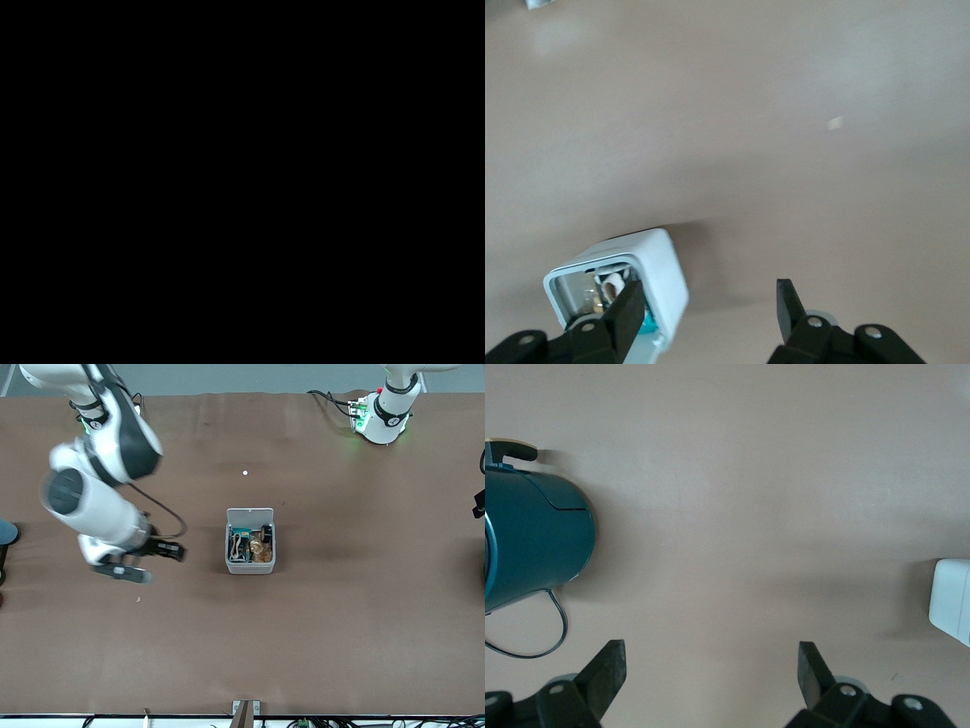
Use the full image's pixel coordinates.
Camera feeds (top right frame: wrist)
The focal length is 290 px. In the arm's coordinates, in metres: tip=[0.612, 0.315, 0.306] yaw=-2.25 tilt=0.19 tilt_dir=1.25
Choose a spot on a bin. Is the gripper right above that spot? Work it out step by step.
Bin: at (660, 265)
Going straight down, the gripper lands at: (754, 187)
Offset right in the image ≈ -0.129 m
Offset up in the image ≈ -0.105 m
Image right, in the arm's axes = (cos(yaw), sin(yaw)) = (cos(-2.25), sin(-2.25)) = (-0.628, -0.778)
Image up, in the arm's axes = (-sin(yaw), cos(yaw)) = (0.778, -0.628)
Move = offset right × image right + offset up × image up = -0.129 × (-0.628, -0.778) + (-0.105) × (0.778, -0.628) = (-0.001, 0.166) m
Goal = tip + move = (0.612, 0.315) + (-0.001, 0.166) = (0.611, 0.481) m
Distance to move = √((-0.001)² + 0.166²) = 0.166 m
Lined up (within 0.02 m)? 0.166 ≥ 0.02, so no
